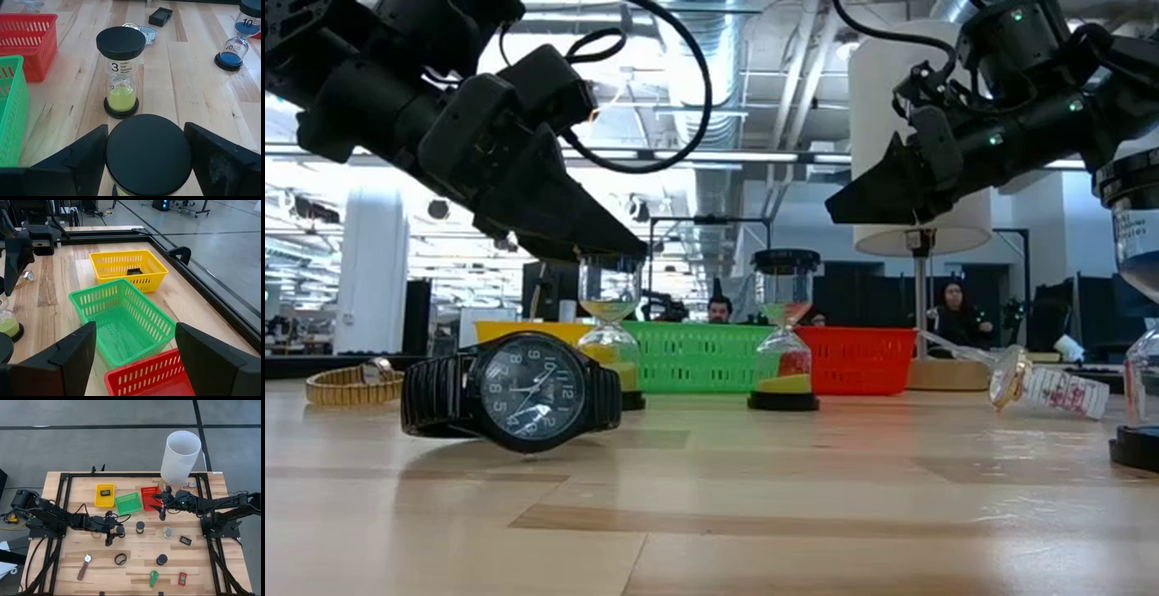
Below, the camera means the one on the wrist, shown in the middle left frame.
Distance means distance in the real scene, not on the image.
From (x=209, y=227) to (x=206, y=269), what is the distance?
6.360 ft

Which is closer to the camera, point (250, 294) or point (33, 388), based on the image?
point (33, 388)

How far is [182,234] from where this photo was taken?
11.163 ft

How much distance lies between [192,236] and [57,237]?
3350 millimetres

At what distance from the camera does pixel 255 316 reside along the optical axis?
1821 mm

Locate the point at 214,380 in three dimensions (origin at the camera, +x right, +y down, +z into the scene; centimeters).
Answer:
(3.3, 3.2, 7.2)

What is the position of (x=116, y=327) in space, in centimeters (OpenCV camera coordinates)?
(-2.6, 5.3, 32.0)

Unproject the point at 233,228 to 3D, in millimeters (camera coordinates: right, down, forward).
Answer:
(2201, -1486, 3957)

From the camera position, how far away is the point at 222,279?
2289 millimetres

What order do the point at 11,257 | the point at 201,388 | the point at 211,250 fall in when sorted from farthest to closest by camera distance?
the point at 211,250
the point at 11,257
the point at 201,388

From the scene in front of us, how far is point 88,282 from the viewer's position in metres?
0.42

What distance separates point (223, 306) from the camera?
37.4 cm

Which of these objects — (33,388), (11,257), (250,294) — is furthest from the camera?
(250,294)

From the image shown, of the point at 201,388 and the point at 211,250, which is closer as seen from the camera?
the point at 201,388

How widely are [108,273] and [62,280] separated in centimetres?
11.3

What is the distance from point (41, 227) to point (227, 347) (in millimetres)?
272

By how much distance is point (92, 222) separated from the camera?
3309 mm

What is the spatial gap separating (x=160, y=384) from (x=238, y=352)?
20.0 cm

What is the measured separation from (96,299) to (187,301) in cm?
20.4

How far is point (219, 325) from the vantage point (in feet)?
1.17

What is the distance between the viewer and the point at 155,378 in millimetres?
235

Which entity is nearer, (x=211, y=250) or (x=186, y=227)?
(x=211, y=250)

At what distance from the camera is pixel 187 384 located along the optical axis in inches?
9.90
